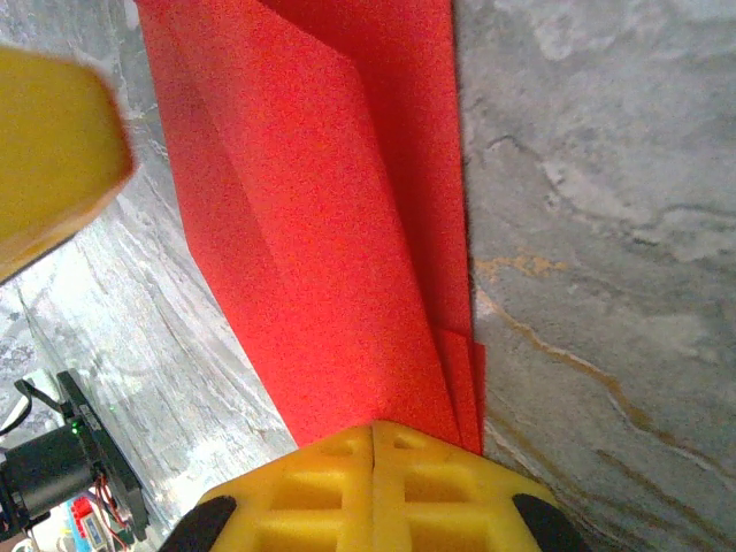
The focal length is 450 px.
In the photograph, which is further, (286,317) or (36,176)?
(286,317)

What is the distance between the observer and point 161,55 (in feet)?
0.369

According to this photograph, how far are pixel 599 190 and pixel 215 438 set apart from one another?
0.169 meters

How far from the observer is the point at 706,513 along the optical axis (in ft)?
0.172

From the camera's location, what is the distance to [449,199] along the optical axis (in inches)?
2.51

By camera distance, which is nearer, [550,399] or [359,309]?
[550,399]

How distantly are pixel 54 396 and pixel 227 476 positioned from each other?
46.0 cm

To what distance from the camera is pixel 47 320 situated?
45.8cm

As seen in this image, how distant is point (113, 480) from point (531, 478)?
0.419 metres

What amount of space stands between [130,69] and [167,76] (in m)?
0.028

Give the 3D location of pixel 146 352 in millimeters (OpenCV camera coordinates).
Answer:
(-106, 36, 213)

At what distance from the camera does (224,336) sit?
139mm

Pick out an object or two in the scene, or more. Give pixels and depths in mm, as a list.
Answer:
- folded red sheet (334, 207): 79 mm

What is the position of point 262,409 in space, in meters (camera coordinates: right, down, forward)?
(-0.032, 0.040, 0.135)

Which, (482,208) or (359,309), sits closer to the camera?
(482,208)

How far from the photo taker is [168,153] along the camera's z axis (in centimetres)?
12.6

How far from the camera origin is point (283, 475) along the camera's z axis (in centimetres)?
7.1

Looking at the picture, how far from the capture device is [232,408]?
0.152 meters
